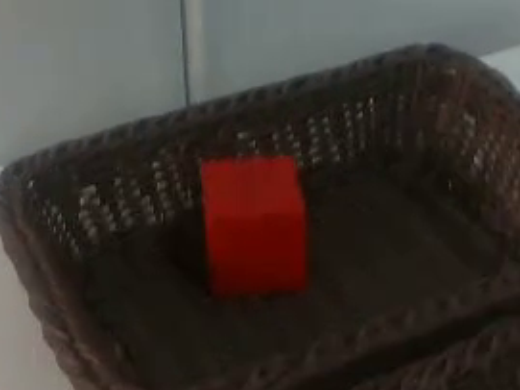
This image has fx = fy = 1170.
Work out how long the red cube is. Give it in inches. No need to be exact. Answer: Approximately 3 inches.
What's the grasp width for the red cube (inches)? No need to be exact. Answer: Approximately 2 inches.
